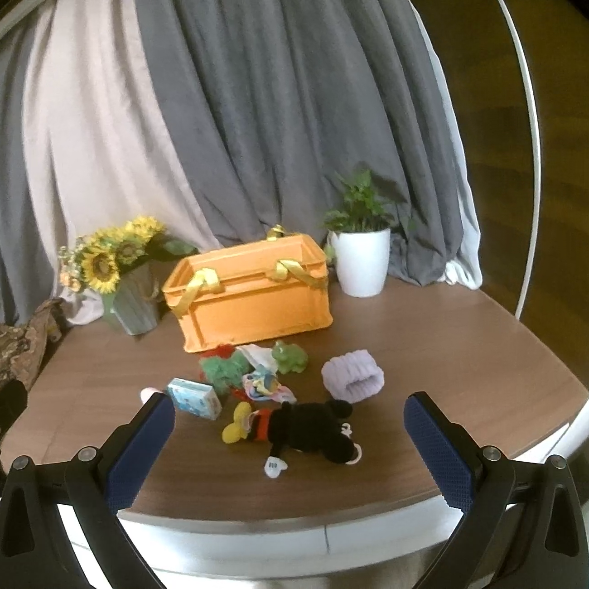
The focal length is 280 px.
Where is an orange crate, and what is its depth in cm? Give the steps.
Location: (251, 299)
Edges: (169, 307), (328, 273)
Apparent size = sqrt((328 - 169)^2 + (307 - 273)^2) = 163 px
Real size: about 27.9 cm
Depth = focal length * real size / apparent size = 280 * 27.9 / 163 = 47.9 cm
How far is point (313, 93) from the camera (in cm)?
52.6
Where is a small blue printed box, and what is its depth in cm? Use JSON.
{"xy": [194, 399], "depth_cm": 35.0}
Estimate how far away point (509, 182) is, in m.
0.381
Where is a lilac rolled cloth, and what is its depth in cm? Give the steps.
Location: (354, 378)
Edges: (324, 386), (380, 368)
Apparent size = sqrt((380 - 324)^2 + (386 - 368)^2) = 59 px
Real size: about 7.9 cm
Depth = focal length * real size / apparent size = 280 * 7.9 / 59 = 37.5 cm
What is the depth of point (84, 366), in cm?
51.7
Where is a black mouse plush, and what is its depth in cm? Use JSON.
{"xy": [307, 433], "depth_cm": 29.1}
